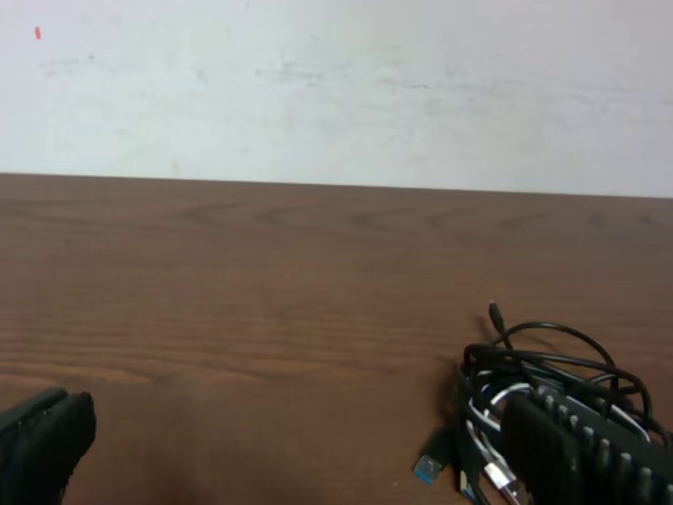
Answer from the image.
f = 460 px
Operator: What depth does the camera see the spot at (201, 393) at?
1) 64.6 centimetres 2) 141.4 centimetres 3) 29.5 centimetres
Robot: 3
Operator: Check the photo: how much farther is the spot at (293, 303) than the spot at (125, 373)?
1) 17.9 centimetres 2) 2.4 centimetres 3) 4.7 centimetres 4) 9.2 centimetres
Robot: 4
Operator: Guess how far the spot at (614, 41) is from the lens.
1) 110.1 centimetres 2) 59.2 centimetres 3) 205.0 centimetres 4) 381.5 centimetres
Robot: 2
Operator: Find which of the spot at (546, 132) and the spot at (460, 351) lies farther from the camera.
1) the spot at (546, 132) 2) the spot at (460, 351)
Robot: 1
